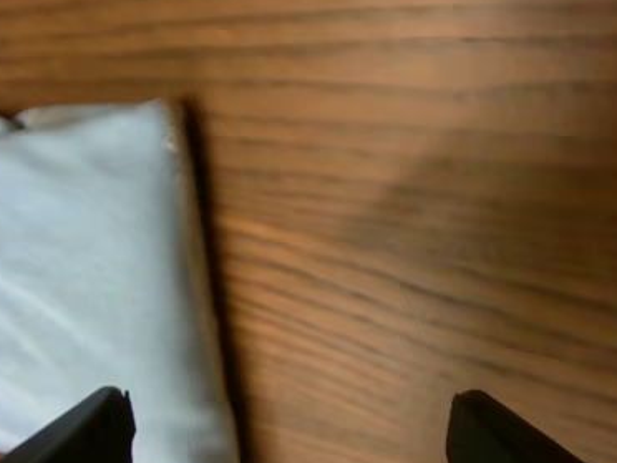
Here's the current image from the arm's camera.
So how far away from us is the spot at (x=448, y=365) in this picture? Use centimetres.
About 16.8 centimetres
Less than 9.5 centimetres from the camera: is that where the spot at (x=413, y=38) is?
No
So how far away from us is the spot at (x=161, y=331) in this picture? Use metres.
About 0.199 metres
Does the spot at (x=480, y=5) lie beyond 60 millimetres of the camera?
Yes
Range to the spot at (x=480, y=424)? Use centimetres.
About 8.2 centimetres
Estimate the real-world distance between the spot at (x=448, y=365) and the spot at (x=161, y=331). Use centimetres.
About 10.3 centimetres
